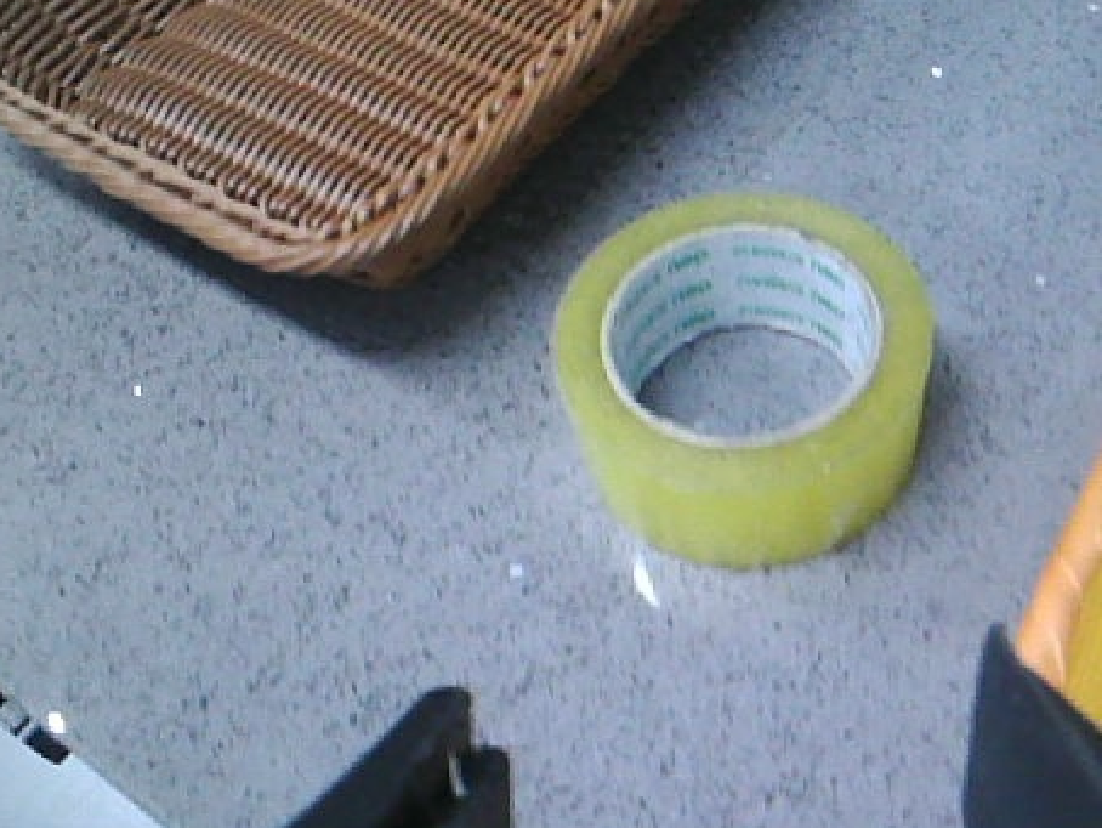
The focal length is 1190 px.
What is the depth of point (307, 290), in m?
0.43
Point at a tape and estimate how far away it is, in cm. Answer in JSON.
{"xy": [722, 261], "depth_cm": 37.9}
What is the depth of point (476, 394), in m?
0.40
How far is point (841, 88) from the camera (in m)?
0.47
